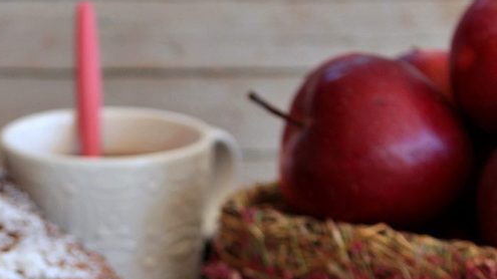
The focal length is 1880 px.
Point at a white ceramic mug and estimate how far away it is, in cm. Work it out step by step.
Pixel: (130, 191)
Opposite edges: (5, 126), (209, 232)
Size in the image = sqrt((209 - 5)**2 + (232 - 126)**2) = 230 px
Real size ~ 9.2 cm
Distance from the camera = focal length * real size / size in the image = 1880 * 9.2 / 230 = 75.2 cm
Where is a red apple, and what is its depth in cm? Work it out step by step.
Pixel: (373, 145)
Opposite edges: (287, 123), (469, 169)
Size in the image = sqrt((469 - 287)**2 + (169 - 123)**2) = 188 px
Real size ~ 6.5 cm
Distance from the camera = focal length * real size / size in the image = 1880 * 6.5 / 188 = 65.0 cm
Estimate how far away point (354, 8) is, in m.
1.012
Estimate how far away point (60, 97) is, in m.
1.036
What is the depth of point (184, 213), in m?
0.758
